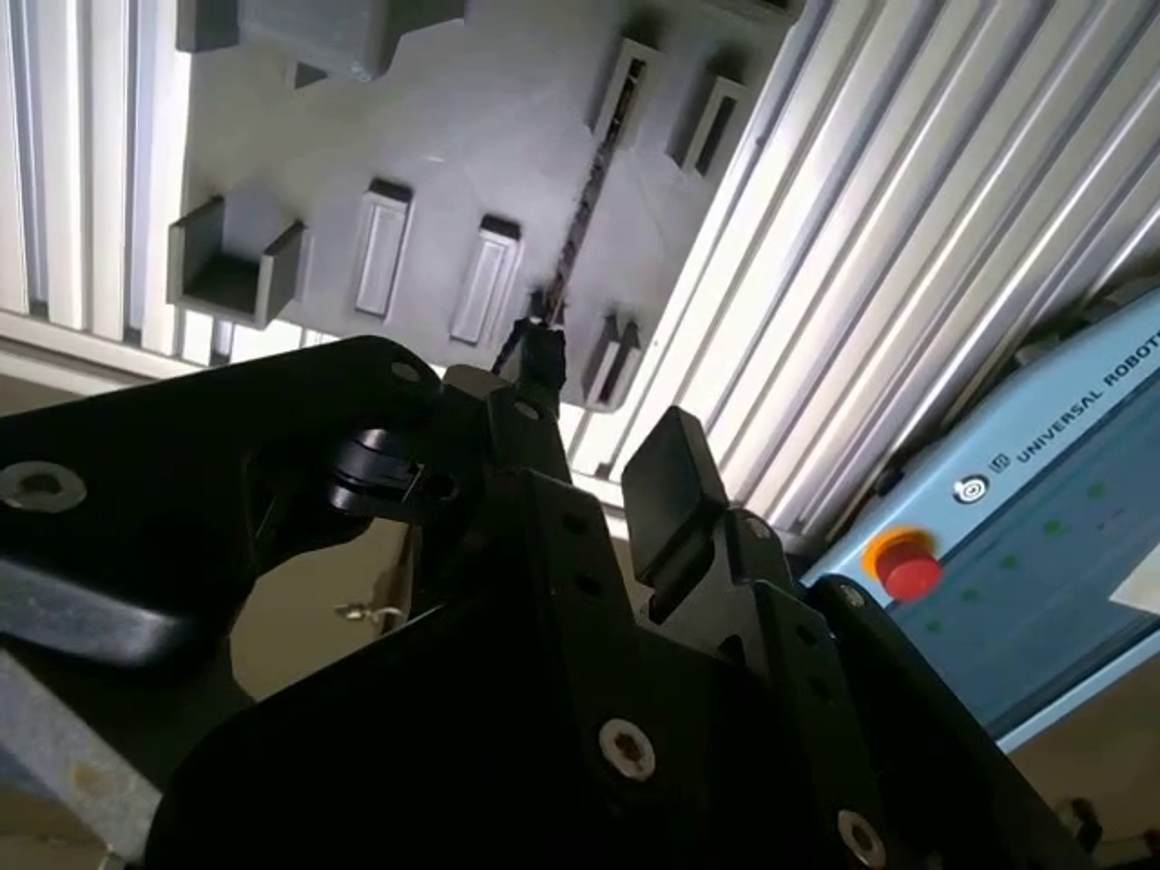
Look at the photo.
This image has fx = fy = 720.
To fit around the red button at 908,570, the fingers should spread 26 millimeters.
